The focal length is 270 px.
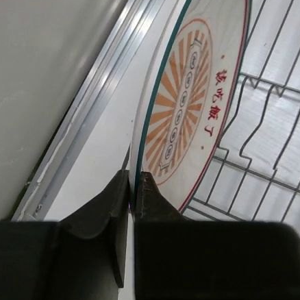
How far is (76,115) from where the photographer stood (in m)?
0.458

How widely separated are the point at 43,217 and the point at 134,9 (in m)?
0.365

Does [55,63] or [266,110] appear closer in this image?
[266,110]

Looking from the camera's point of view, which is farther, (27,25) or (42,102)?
(42,102)

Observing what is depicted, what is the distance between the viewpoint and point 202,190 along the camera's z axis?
1.216 feet

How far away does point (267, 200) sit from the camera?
350 millimetres

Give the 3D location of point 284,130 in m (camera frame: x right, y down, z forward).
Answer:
(0.170, -0.025, 0.342)

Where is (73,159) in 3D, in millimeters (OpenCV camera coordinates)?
(-126, 15, 442)

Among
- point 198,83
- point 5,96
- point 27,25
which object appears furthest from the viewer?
point 5,96

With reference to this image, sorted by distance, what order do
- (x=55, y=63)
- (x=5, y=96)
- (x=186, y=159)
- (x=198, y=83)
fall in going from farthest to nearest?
(x=55, y=63)
(x=5, y=96)
(x=186, y=159)
(x=198, y=83)

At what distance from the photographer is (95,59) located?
1.430ft

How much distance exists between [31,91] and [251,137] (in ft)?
1.001

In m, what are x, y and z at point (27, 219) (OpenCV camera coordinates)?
(-0.223, 0.126, 0.482)

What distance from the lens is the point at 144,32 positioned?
39.3 cm

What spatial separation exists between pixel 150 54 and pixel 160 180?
0.830ft

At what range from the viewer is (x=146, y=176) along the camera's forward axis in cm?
13.3

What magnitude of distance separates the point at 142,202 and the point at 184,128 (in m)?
0.112

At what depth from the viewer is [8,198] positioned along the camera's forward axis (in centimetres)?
48.2

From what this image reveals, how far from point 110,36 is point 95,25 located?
0.089ft

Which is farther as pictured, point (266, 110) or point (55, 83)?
point (55, 83)

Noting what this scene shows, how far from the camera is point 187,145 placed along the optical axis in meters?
0.214

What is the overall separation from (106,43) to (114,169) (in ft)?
0.656

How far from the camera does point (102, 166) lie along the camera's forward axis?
0.413 meters
